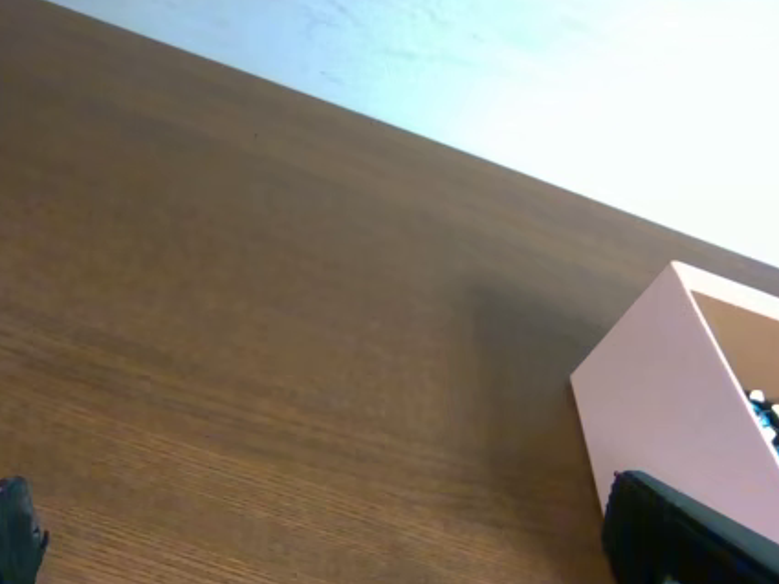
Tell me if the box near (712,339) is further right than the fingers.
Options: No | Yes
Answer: Yes
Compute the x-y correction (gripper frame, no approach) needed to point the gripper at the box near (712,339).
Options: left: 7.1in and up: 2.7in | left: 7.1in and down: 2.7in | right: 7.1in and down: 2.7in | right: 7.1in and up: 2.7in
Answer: right: 7.1in and down: 2.7in
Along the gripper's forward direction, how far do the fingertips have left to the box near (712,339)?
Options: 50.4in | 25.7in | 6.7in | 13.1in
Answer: 6.7in
